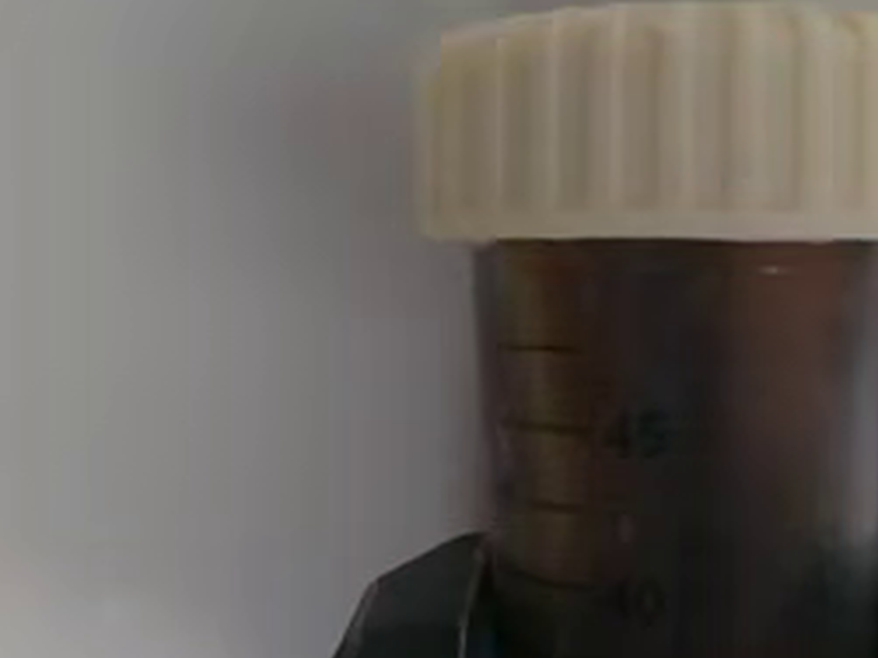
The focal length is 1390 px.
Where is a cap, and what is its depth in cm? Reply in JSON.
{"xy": [750, 124], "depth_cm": 7.2}
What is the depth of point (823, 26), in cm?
7.3
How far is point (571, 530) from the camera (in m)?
0.079
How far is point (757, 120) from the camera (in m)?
0.072
